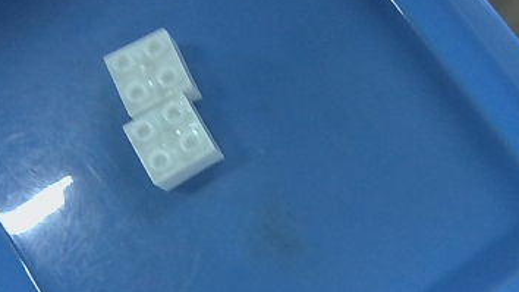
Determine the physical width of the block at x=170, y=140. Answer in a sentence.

In reality, the block at x=170, y=140 is 0.032 metres wide.

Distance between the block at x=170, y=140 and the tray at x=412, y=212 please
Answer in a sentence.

Taking depth into account, the block at x=170, y=140 and the tray at x=412, y=212 are 0.115 metres apart.

